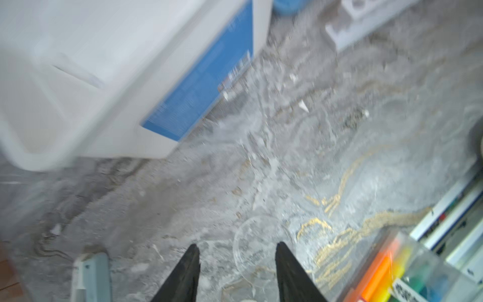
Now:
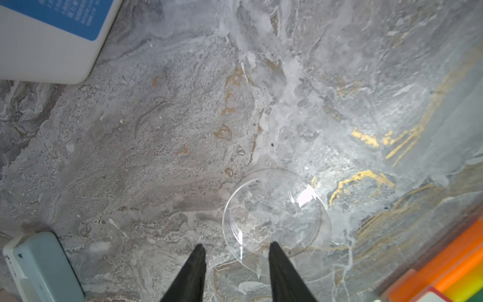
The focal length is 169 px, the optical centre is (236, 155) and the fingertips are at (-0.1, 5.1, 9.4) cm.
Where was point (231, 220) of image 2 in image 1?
[237, 248]
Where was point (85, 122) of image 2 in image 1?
[156, 179]
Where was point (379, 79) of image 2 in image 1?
[315, 171]
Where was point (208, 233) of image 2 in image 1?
[221, 257]
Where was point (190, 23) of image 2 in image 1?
[225, 137]
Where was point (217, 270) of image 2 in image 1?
[224, 289]
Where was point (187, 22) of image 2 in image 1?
[224, 136]
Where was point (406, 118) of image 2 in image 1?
[330, 190]
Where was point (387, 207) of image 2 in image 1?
[330, 242]
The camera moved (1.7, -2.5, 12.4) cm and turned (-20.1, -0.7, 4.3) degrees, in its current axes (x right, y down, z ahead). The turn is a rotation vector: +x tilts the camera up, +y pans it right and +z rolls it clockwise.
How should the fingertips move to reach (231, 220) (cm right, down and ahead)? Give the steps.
Match in image 1: (237, 248)
Lens distortion: small, but non-square pixels can throw off triangulation
Depth by eye ≈ 16.8 cm
Right of the camera ≈ -0.5 cm
Down from the camera ≈ 6.0 cm
From the fingertips = (right, down, depth) - fingertips = (-0.5, 6.0, 16.8) - (-0.1, 5.1, 9.4) = (-0.4, 0.9, 7.4) cm
Between the fingers? no
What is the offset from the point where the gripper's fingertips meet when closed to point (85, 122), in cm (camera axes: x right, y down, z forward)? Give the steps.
Match in image 1: (156, 179)
Lens distortion: small
With the camera's turn undone = (156, 179) rotated by (20.1, 0.7, -4.3) degrees = (158, 125)
Disparity in x = 158 - 85 = 73 px
Pixels from centre = 158 - 236 = -78 px
Depth = (focal length × move right - pixels from centre × move ahead) / disparity = (169 × 1.7 - (-78) × 12.4) / 73 = (287.3 - (-967.2)) / 73 = 1254.5 / 73 = 17.2 cm
Right of the camera ≈ -15.4 cm
Down from the camera ≈ -3.1 cm
From the fingertips = (right, down, depth) - fingertips = (-15.4, -3.1, 17.2) - (-0.1, 5.1, 9.4) = (-15.3, -8.2, 7.8) cm
Between the fingers? no
